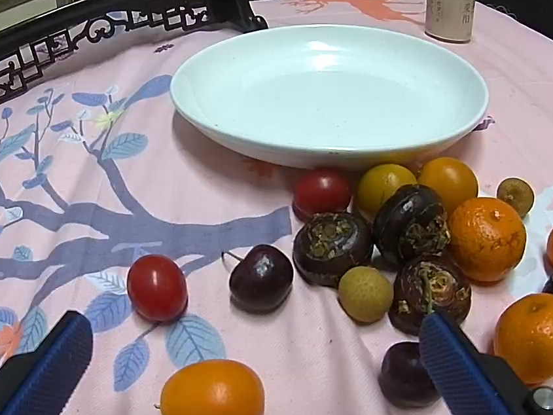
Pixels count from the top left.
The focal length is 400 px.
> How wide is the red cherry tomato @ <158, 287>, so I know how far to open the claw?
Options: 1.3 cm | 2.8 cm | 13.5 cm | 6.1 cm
2.8 cm
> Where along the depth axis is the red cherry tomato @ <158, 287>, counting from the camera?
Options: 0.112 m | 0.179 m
0.179 m
